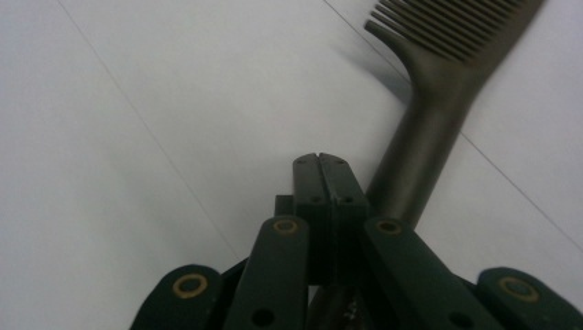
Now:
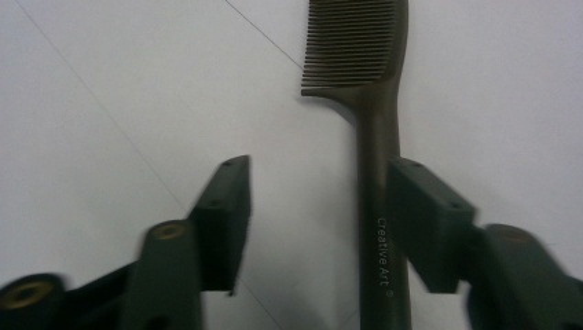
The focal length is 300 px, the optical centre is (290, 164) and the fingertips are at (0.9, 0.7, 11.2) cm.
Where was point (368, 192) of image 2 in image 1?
[488, 279]
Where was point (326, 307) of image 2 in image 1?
out of view
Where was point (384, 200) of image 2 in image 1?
[531, 303]
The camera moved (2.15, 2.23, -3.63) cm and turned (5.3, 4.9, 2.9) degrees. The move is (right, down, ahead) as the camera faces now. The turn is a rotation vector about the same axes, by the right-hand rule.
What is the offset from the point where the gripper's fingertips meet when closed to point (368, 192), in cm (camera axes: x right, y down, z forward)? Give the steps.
In image 1: (488, 279)
Lens distortion: small
Corrected for the turn = (488, 279) rotated by (-5.3, -4.9, -2.9) degrees = (466, 295)
Parallax in y = 295 − 192 = 103 px
Pixels from centre = 295 − 164 = 131 px
Depth = (focal length × move down − pixels from centre × move ahead) / parallax = (300 × 2.23 − 131 × (-3.63)) / 103 = (669 − (-475.53)) / 103 = 1144.53 / 103 = 11.1 cm
Right of the camera = (x − centre x) × depth / focal length = (368 − 290) × 11.1 / 300 = 2.9 cm
Down from the camera = (y − centre y) × depth / focal length = (192 − 164) × 11.1 / 300 = 1.0 cm
Offset = (right, down, depth) − fingertips = (2.9, 1.0, 11.1) − (0.9, 0.7, 11.2) = (2.0, 0.3, -0.1) cm
Would closing now pinch that exact spot? yes
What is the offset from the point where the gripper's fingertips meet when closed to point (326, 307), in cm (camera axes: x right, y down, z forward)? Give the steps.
In image 1: out of view, so can't triangulate
Depth by eye ≈ 12.9 cm
Right of the camera = (x − centre x) × depth / focal length = (326 − 290) × 12.9 / 300 = 1.5 cm
Down from the camera = (y − centre y) × depth / focal length = (307 − 164) × 12.9 / 300 = 6.1 cm
Offset = (right, down, depth) − fingertips = (1.5, 6.1, 12.9) − (0.9, 0.7, 11.2) = (0.6, 5.4, 1.7) cm
Would closing now pinch that exact spot? no
